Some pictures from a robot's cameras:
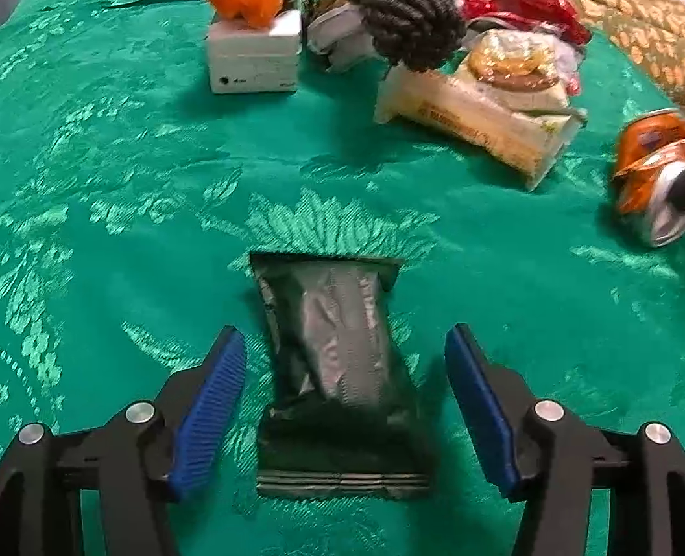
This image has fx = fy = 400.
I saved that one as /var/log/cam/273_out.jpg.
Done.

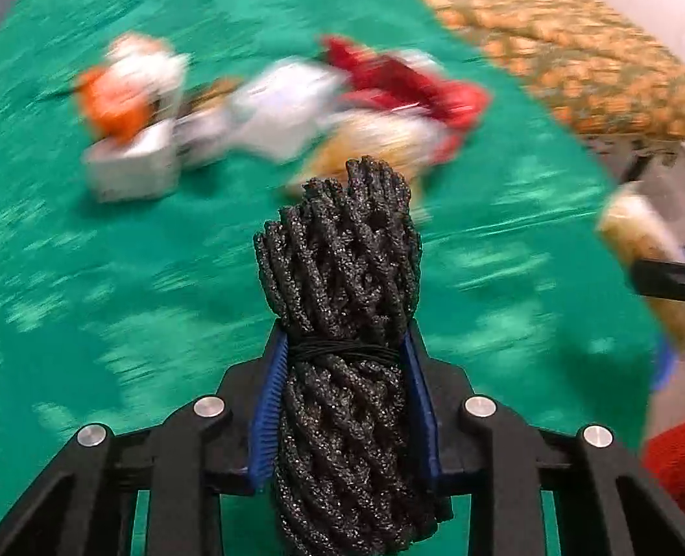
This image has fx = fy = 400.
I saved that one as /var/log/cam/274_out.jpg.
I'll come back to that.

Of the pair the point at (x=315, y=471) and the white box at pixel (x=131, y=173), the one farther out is the white box at pixel (x=131, y=173).
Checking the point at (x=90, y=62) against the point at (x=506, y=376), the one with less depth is the point at (x=506, y=376).
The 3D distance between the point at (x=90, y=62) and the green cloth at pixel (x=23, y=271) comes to 25.6 cm.
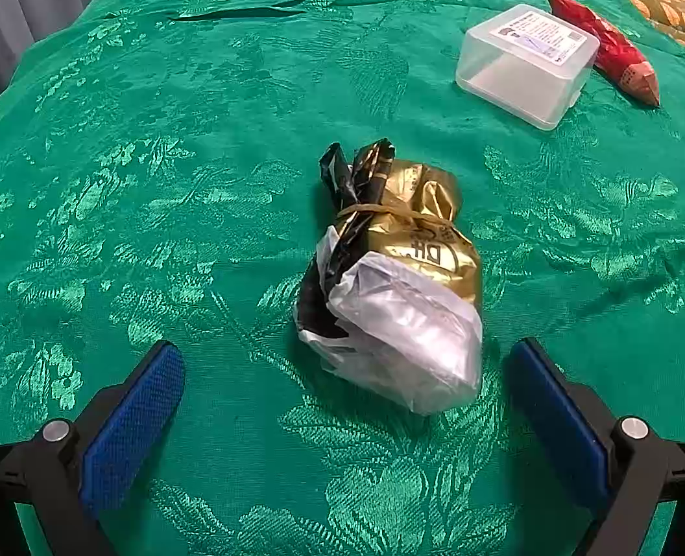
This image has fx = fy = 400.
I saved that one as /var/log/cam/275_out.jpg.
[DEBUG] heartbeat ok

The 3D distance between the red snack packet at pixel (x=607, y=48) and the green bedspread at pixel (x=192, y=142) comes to 26.9 cm.
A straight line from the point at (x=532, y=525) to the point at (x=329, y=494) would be 5.7 cm long.
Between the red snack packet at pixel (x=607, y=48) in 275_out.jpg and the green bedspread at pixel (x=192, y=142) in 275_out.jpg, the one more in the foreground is the green bedspread.
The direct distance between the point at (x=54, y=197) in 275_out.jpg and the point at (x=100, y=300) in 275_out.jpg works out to 7.0 cm.
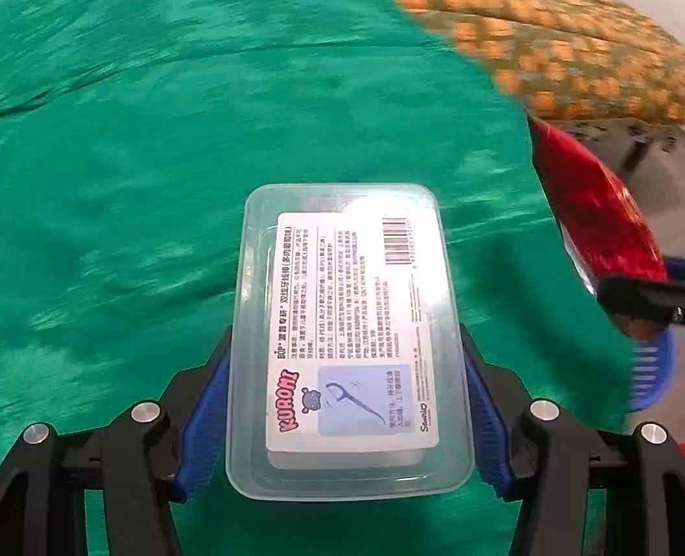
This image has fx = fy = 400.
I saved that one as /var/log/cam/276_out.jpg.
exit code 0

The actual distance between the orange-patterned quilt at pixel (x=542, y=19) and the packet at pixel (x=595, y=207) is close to 64.0 cm.
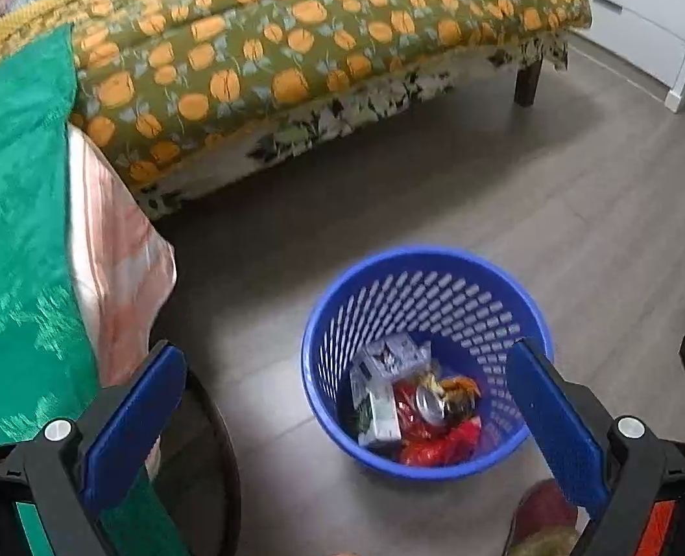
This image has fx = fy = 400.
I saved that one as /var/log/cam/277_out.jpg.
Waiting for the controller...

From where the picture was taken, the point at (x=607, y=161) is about 88.1 cm away.
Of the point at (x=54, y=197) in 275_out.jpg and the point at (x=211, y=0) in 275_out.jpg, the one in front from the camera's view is the point at (x=54, y=197) in 275_out.jpg.
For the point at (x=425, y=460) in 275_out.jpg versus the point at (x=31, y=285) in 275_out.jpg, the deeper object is the point at (x=31, y=285) in 275_out.jpg.
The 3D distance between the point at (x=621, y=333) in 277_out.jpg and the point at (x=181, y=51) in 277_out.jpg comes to 87.2 cm.
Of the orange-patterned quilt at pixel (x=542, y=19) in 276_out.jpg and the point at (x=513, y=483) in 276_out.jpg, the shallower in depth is the point at (x=513, y=483) in 276_out.jpg.
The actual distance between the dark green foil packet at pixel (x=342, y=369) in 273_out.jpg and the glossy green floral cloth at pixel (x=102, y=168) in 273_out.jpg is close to 14.4 cm.
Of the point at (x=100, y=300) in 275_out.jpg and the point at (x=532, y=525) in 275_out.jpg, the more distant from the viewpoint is the point at (x=100, y=300) in 275_out.jpg.
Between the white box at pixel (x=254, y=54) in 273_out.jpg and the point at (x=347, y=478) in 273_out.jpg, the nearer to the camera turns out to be the point at (x=347, y=478) in 273_out.jpg.
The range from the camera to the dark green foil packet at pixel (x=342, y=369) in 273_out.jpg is 11.3 cm.
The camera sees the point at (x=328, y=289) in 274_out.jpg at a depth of 10.8 cm.
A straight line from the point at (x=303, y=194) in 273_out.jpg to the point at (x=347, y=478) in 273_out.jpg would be 11.0 cm long.
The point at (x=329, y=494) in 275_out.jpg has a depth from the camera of 9.4 cm.
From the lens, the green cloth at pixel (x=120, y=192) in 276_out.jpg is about 21.0 cm away.
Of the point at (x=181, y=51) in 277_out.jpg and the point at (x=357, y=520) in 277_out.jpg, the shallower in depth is the point at (x=181, y=51) in 277_out.jpg.
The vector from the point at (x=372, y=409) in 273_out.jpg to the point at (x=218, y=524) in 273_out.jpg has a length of 6.0 cm.
